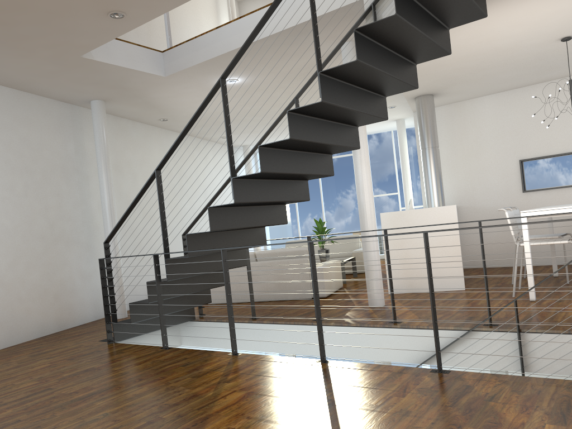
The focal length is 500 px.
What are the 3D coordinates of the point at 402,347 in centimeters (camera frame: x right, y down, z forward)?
(85, 88, 362)

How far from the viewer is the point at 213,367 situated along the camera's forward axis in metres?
3.02

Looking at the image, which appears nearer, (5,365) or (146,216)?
(5,365)

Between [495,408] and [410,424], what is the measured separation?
0.36m

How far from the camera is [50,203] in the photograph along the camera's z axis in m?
5.05

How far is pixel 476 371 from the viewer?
417 centimetres

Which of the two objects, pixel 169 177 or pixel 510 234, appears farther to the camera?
pixel 169 177

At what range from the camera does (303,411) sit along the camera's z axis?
2.14 metres

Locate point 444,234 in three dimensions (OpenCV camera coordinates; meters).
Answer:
(1.58, 0.07, 4.92)

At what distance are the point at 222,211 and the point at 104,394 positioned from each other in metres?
1.41

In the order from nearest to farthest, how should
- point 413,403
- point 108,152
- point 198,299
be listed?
point 413,403 → point 198,299 → point 108,152

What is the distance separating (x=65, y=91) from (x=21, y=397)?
3.30 m

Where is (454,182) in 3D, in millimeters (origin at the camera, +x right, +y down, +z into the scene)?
(2257, -602, 6616)

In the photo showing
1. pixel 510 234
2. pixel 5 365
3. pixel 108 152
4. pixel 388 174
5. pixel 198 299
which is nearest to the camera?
pixel 5 365

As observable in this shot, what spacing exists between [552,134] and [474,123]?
0.92 metres

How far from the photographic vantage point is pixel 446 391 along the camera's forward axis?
7.21 ft

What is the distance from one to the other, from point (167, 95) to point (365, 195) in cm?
258

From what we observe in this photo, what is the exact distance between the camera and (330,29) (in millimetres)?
4127

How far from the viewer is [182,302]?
442cm

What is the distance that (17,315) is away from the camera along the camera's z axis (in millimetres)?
4550

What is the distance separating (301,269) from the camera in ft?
17.6

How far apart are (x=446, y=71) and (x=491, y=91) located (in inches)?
57.3

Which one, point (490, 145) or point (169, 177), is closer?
point (490, 145)
